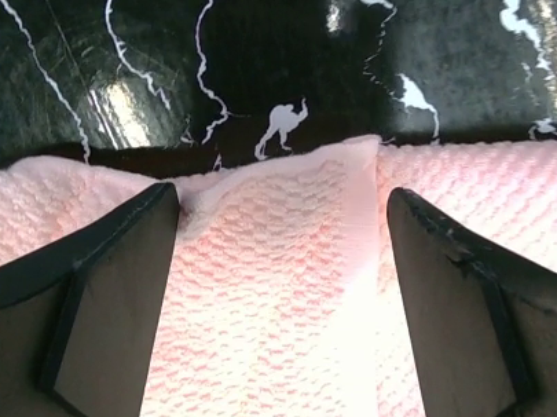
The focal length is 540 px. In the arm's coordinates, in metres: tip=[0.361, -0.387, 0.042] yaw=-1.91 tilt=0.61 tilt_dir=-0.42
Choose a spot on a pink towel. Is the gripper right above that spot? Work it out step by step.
Pink towel: pixel (282, 355)
Going straight down, the gripper lands at: (281, 192)
Gap right in the image ≈ 0.002 m
Gap up in the image ≈ -0.056 m
Image right, in the arm's axes = (cos(yaw), sin(yaw)) = (cos(-1.91), sin(-1.91)) = (-0.333, -0.943)
Image up, in the arm's axes = (-sin(yaw), cos(yaw)) = (0.943, -0.333)
Move = gap right * image right + gap up * image up = 0.002 * (-0.333, -0.943) + (-0.056) * (0.943, -0.333) = (-0.053, 0.017) m
Goal = tip + move = (0.361, -0.387) + (-0.053, 0.017) = (0.308, -0.370) m
Distance to move = sqrt((-0.053)^2 + 0.017^2) = 0.056 m
Lined up (within 0.02 m)? 0.056 >= 0.02, so no
